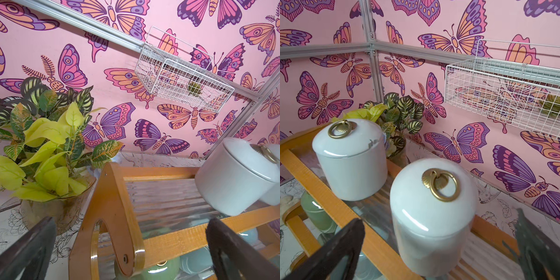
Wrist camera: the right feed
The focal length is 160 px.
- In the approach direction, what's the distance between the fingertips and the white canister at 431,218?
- 1.2 cm
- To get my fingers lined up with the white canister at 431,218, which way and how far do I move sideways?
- 0.5 cm left
